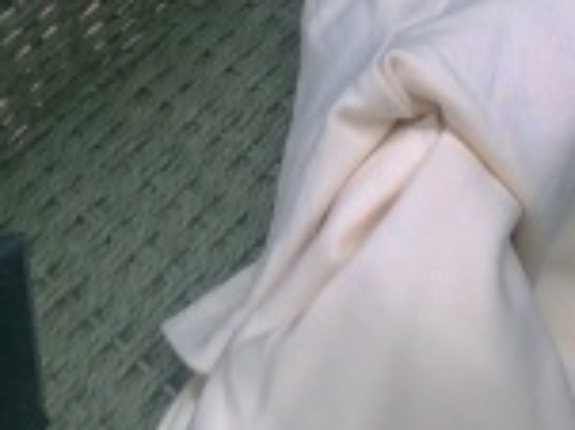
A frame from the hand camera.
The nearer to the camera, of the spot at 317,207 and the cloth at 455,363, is the cloth at 455,363.
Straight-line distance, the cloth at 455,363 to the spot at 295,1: 0.190 m.
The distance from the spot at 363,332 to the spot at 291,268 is 0.031 m.
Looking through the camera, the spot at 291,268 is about 0.189 m away.
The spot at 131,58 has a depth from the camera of 0.301 m.
